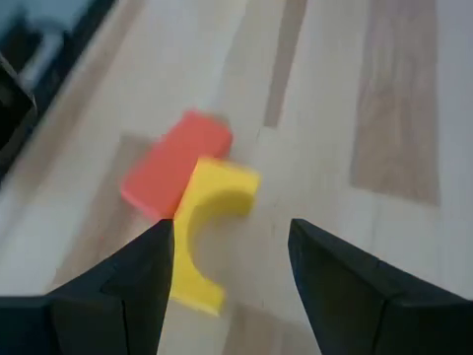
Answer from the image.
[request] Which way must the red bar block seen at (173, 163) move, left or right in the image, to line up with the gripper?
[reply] Right.
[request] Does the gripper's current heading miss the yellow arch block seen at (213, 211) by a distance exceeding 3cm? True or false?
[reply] False.
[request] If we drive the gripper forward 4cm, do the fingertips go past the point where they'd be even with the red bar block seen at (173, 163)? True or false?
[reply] False.
